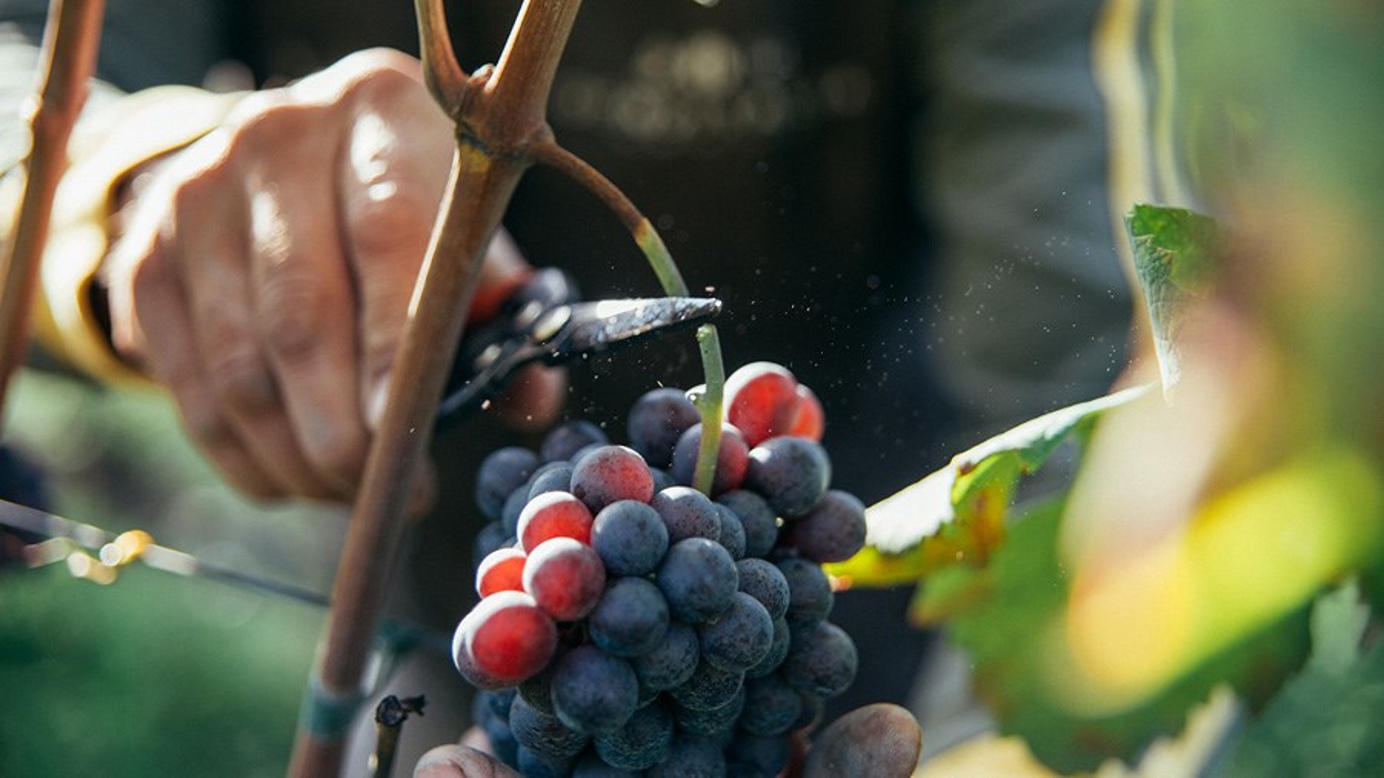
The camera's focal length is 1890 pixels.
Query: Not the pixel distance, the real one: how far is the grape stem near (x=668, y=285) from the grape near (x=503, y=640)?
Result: 2.7 inches or so.
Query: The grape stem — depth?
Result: The depth is 13.2 inches.
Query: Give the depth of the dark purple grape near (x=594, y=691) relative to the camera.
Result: About 12.5 inches.
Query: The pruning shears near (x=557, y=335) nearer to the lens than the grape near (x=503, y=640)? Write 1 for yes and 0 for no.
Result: 0
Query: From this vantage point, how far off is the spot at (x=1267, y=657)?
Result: I'd say 15.8 inches.
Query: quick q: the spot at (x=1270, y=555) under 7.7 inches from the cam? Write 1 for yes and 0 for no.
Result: 0
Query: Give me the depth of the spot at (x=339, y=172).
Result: About 21.6 inches.
